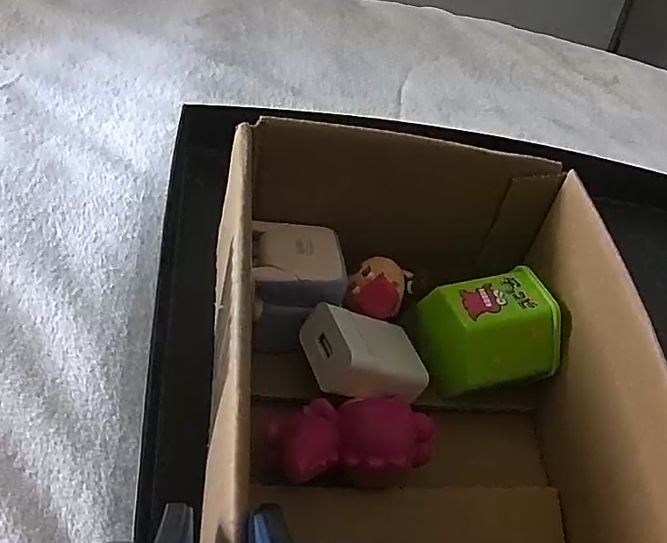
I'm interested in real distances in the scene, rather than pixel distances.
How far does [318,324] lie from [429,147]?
0.09 metres

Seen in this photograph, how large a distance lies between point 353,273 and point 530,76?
435 mm

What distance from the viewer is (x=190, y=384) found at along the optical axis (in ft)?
0.89

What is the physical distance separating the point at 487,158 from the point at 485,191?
17mm

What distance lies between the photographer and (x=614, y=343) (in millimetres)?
241

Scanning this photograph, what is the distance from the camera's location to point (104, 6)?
0.61 metres

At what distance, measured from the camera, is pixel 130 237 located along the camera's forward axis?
1.140 ft

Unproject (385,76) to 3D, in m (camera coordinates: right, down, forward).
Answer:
(0.051, -0.177, 0.578)

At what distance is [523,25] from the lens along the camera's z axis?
169.6 centimetres

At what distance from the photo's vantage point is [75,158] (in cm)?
40.3

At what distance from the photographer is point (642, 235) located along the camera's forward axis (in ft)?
1.49

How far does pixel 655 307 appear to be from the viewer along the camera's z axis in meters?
0.40

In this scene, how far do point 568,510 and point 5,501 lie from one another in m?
0.23

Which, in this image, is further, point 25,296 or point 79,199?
point 79,199

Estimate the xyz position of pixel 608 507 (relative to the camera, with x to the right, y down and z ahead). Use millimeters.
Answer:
(110, 86, 225)

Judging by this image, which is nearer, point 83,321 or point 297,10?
point 83,321

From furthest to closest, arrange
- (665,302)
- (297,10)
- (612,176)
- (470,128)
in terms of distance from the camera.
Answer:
(297,10) > (470,128) > (612,176) > (665,302)

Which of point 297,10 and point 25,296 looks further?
point 297,10

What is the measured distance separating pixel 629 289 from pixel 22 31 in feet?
1.89

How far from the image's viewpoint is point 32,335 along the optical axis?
0.28 meters

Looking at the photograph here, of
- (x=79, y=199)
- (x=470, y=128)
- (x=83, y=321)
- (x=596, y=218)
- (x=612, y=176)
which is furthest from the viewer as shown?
(x=470, y=128)

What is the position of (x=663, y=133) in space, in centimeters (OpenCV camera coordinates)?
(35.1, -15.3, 61.7)

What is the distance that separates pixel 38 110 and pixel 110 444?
307 mm
